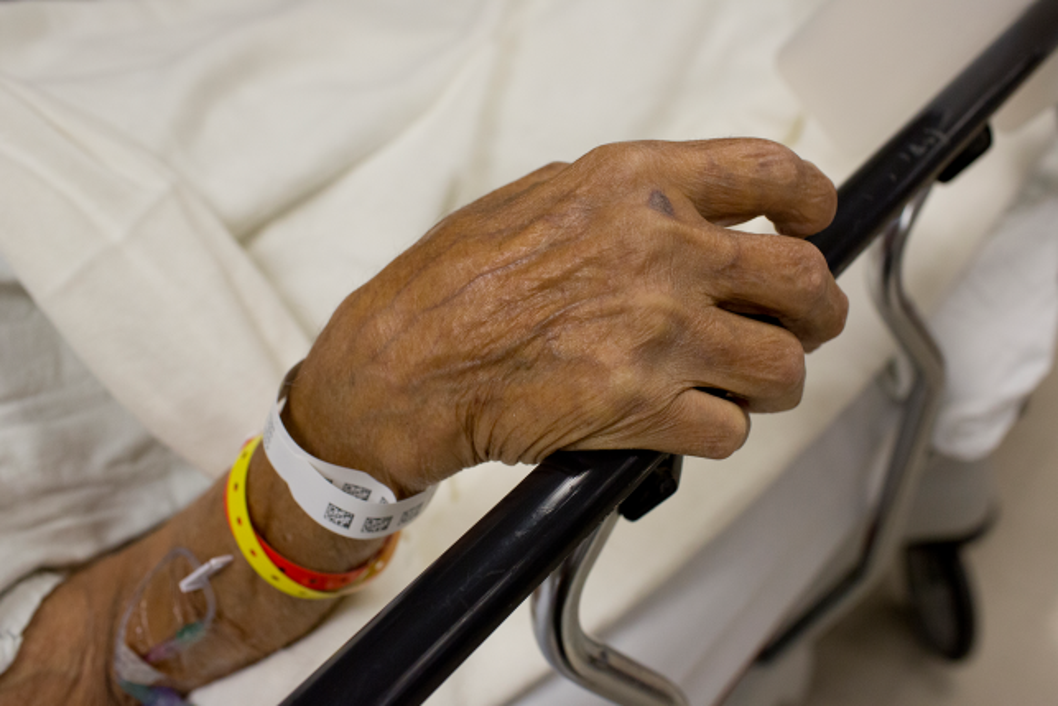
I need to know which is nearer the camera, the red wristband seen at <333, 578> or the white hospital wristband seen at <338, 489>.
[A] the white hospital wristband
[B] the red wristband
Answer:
A
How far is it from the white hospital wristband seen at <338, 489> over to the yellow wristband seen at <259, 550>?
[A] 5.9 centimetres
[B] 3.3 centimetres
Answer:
A
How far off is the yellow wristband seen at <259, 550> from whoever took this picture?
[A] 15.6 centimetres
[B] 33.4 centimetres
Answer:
B
